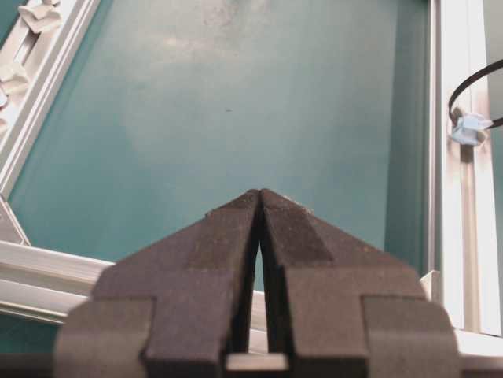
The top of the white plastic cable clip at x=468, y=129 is 37 mm above the table.
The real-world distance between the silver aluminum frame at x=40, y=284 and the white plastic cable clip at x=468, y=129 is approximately 247 mm.
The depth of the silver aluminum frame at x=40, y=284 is 247 mm.
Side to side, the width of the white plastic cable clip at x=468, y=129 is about 18 mm.
